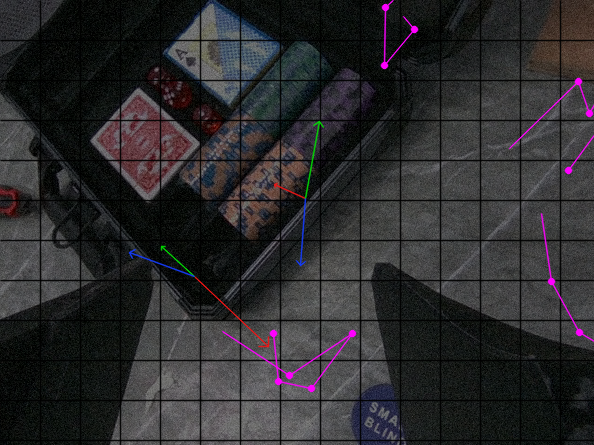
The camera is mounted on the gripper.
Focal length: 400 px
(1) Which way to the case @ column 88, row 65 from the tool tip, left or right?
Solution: I'm going with left.
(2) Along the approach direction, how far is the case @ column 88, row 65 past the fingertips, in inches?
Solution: 11.4 in more.
